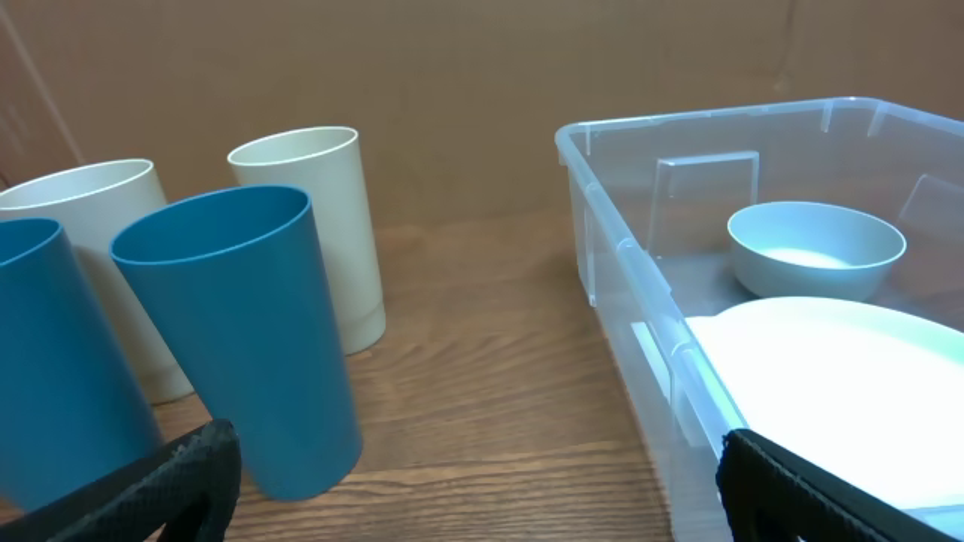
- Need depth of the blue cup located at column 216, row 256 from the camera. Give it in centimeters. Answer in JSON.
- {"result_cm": 19.9}
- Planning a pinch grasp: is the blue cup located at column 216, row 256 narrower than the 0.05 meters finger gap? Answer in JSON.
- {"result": false}
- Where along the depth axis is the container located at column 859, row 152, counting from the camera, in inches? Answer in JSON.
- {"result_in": 16.6}
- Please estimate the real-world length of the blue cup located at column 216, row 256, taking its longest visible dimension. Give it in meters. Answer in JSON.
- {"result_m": 0.178}
